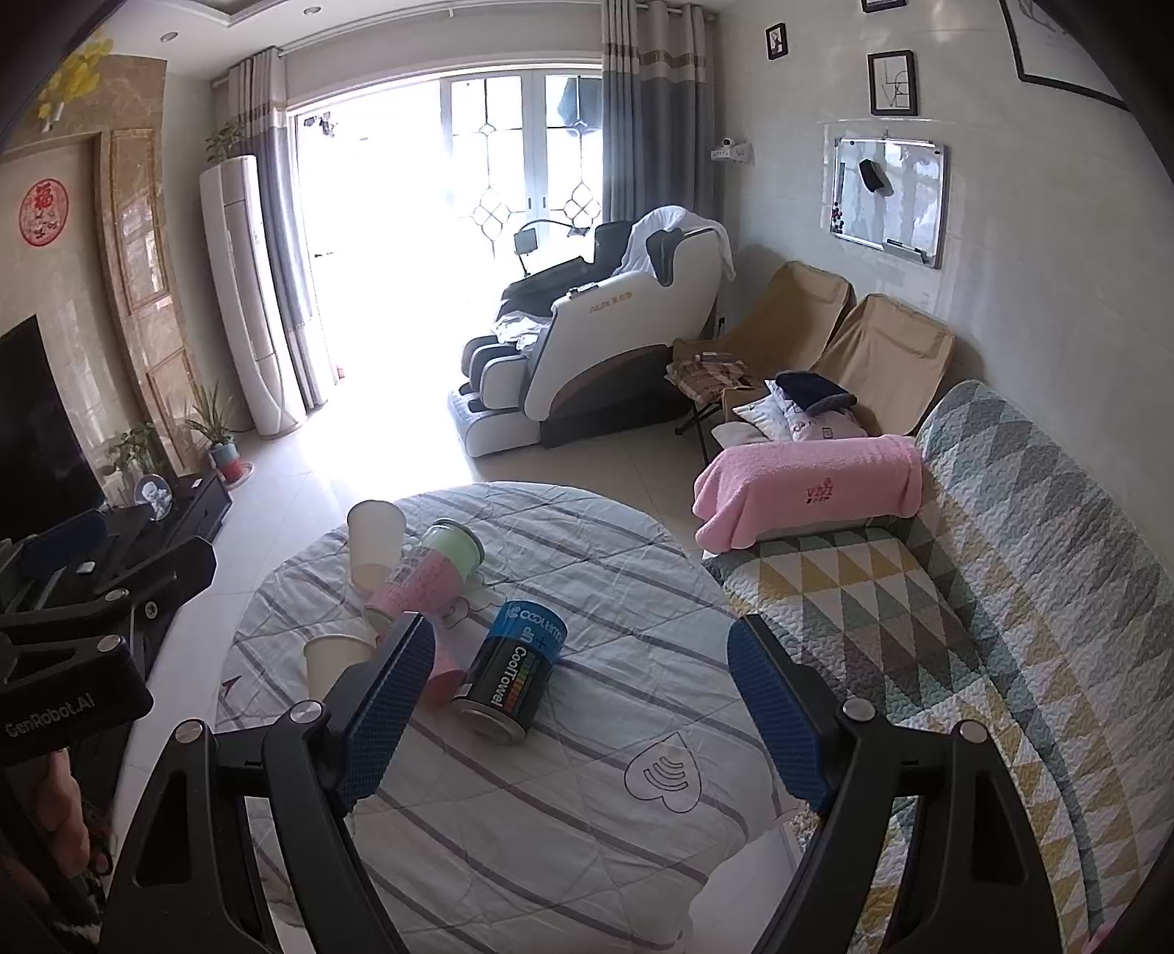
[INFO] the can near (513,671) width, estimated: 0.060 meters
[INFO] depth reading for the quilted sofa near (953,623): 0.753 meters
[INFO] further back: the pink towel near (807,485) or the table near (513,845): the pink towel
